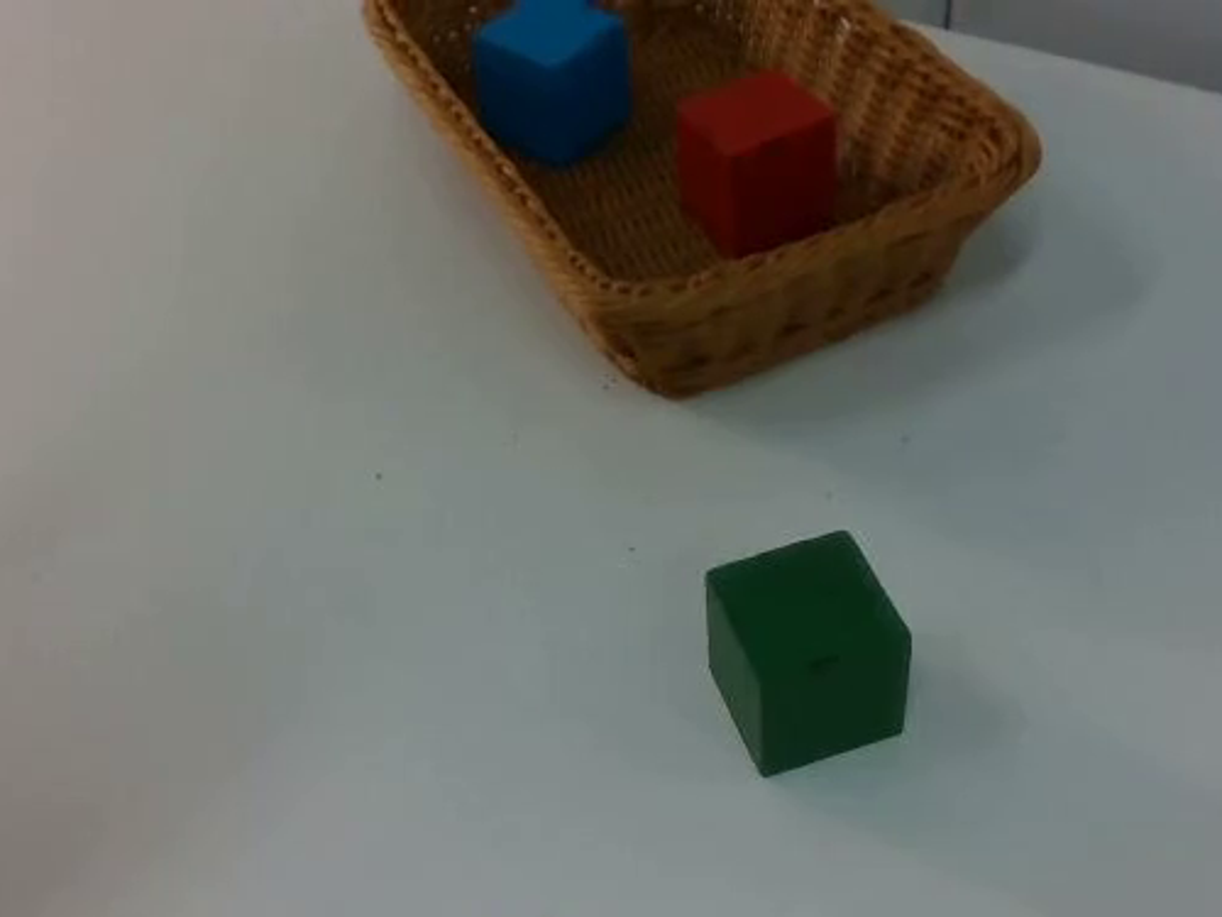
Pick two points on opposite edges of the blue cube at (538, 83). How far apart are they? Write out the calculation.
Real size ~ 6.8 cm
Opposite edges: (477, 83), (629, 83)
Size in pixels = 629 - 477 = 152 px
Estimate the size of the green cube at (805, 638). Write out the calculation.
Real size ~ 6.6 cm
Opposite edges: (777, 550), (842, 750)
Size in pixels = sqrt((842 - 777)**2 + (750 - 550)**2) = 210 px
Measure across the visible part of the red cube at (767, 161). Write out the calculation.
Real size ~ 6.7 cm
Opposite edges: (678, 171), (833, 155)
Size in pixels = sqrt((833 - 678)**2 + (171 - 155)**2) = 156 px
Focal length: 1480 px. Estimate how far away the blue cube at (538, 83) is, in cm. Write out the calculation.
Distance = focal length * real size / size in pixels = 1480 * 6.8 / 152 = 66.2 cm
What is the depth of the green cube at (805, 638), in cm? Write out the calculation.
Distance = focal length * real size / size in pixels = 1480 * 6.6 / 210 = 46.5 cm
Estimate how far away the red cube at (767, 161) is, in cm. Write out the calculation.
Distance = focal length * real size / size in pixels = 1480 * 6.7 / 156 = 63.6 cm
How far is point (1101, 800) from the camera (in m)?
0.45
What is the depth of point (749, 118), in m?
0.60
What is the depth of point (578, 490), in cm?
55.9
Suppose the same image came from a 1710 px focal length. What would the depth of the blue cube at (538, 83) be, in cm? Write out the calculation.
Distance = focal length * real size / size in pixels = 1710 * 6.8 / 152 = 76.5 cm
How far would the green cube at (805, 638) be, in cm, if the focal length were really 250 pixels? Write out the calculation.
Distance = focal length * real size / size in pixels = 250 * 6.6 / 210 = 7.9 cm
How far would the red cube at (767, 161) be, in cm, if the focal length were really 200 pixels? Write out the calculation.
Distance = focal length * real size / size in pixels = 200 * 6.7 / 156 = 8.6 cm
